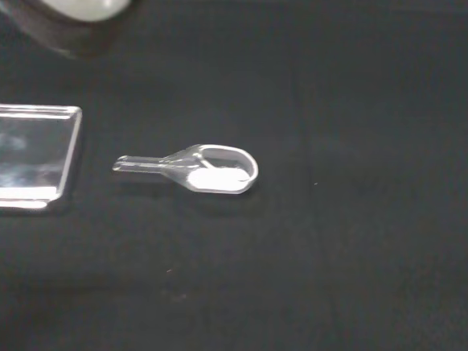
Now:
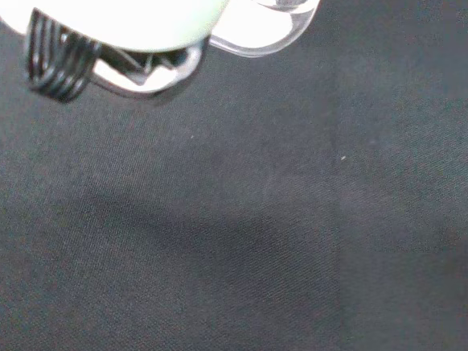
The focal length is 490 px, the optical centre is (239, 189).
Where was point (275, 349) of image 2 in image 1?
[301, 268]
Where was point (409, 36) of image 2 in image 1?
[346, 111]
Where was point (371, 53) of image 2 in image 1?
[326, 123]
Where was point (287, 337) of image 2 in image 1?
[306, 263]
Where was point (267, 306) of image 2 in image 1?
[295, 251]
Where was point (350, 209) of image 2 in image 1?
[326, 206]
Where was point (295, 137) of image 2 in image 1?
[294, 174]
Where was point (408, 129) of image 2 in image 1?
[349, 163]
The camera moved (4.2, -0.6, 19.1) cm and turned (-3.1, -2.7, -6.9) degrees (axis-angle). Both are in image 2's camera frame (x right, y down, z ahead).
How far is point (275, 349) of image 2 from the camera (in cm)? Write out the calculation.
Match in image 1: (301, 268)
Lens distortion: small
With the camera's turn undone = (301, 268) rotated by (3.1, 2.7, 6.9) degrees = (316, 250)
Parallax in y = 250 - 349 = -99 px
Pixels from centre = 250 - 189 = 61 px
Depth = (focal length × move down - pixels from centre × move ahead) / parallax = (490 × (-0.6) - 61 × 19.1) / (-99) = (-294 - 1165.1) / (-99) = -1459.1 / (-99) = 14.7 cm
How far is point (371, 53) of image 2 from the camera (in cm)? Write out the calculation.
Match in image 1: (326, 123)
Lens distortion: small
With the camera's turn undone = (326, 123) rotated by (3.1, 2.7, 6.9) degrees = (360, 108)
Parallax in y = 108 - 53 = 55 px
Pixels from centre = 108 - 189 = -81 px
Depth = (focal length × move down - pixels from centre × move ahead) / parallax = (490 × (-0.6) - (-81) × 19.1) / 55 = (-294 - (-1547.1)) / 55 = 1253.1 / 55 = 22.8 cm
